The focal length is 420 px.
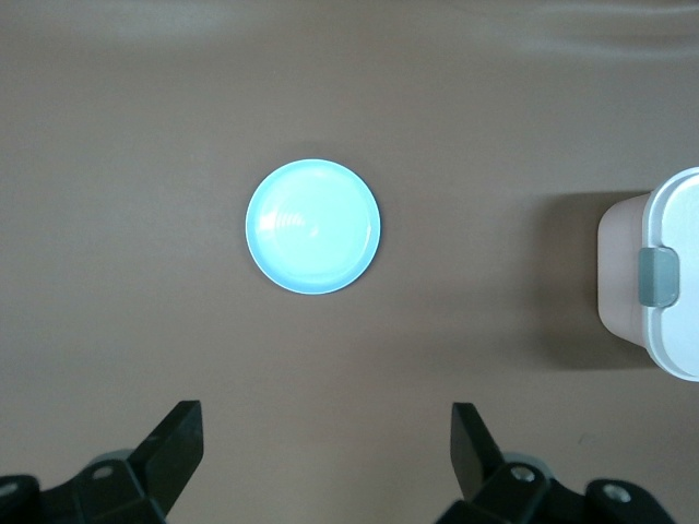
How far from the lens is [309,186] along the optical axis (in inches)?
23.32

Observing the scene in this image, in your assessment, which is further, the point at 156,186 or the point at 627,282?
the point at 156,186

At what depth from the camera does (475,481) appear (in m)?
0.119

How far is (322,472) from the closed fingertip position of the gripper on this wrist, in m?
0.511

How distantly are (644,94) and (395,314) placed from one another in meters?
0.477

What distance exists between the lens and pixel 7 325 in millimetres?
600

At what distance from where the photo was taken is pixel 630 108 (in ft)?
1.975

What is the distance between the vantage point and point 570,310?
2.008 feet

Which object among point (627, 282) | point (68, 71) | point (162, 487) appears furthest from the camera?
point (68, 71)

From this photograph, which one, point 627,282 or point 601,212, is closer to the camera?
point 627,282

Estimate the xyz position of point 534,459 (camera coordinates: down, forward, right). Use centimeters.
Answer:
(28.4, 61.9, 26.8)

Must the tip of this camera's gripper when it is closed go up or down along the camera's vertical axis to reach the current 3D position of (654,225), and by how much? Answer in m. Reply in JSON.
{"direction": "up", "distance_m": 0.108}

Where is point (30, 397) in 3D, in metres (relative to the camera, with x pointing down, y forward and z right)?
(0.189, 0.604, -0.465)

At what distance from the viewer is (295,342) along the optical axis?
608mm

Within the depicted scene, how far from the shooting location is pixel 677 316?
461 mm

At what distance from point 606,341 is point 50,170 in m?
0.835

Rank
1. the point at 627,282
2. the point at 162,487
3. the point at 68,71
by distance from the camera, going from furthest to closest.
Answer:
the point at 68,71, the point at 627,282, the point at 162,487

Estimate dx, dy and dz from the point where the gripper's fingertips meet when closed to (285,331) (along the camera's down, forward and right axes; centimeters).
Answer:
(3.0, 44.2, -8.6)

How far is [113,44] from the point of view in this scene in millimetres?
588

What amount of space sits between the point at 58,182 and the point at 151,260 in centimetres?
17.0

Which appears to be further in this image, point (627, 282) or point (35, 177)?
point (35, 177)

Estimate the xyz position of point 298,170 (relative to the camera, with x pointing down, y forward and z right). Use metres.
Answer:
(-0.133, 0.587, -0.075)

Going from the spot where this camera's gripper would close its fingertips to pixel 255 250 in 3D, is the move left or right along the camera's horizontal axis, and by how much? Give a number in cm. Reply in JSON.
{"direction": "left", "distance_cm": 12.5}

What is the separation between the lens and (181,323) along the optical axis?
604 millimetres

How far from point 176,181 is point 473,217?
0.425 m

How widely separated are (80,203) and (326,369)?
0.422 metres

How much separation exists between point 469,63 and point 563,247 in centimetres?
29.5
